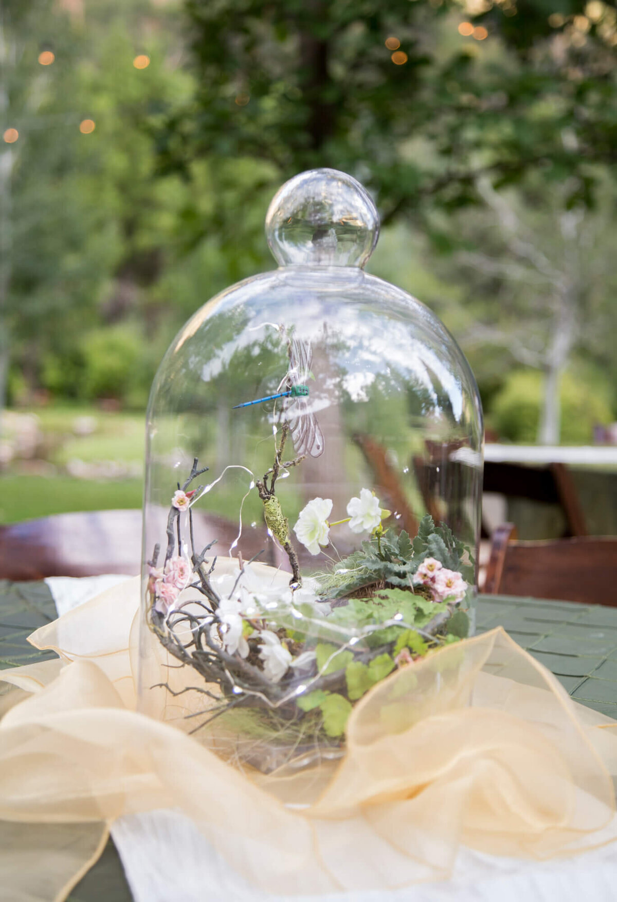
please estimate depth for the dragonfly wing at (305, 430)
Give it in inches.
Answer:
Depth: 29.9 in.
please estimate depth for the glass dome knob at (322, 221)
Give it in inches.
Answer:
Depth: 28.4 in.
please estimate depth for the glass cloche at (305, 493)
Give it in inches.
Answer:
Depth: 30.3 in.
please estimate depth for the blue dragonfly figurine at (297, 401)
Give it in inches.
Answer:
Depth: 29.8 in.
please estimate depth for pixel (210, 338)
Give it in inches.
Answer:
Depth: 30.0 in.
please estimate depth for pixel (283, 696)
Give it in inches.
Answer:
Depth: 25.8 in.
